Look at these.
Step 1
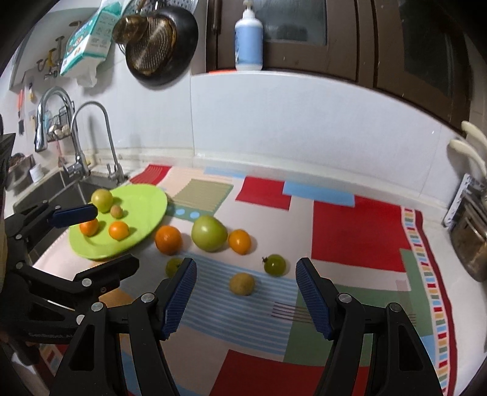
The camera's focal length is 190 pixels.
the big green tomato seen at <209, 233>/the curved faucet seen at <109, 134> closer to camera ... The big green tomato
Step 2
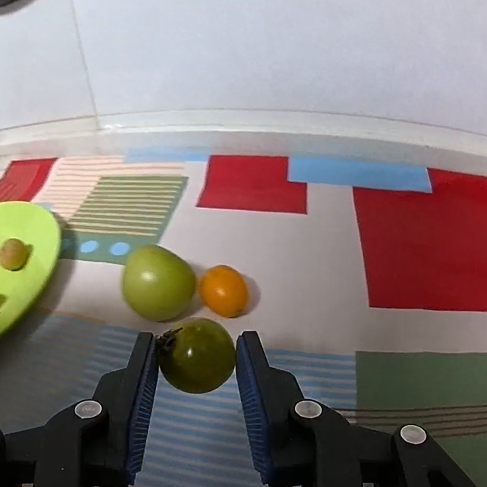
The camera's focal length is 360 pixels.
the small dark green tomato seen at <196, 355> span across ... 2.7 cm
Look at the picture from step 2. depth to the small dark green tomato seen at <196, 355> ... 11.1 cm
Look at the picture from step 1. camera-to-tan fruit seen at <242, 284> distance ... 19.6 cm
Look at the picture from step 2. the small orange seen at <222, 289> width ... 3.2 cm
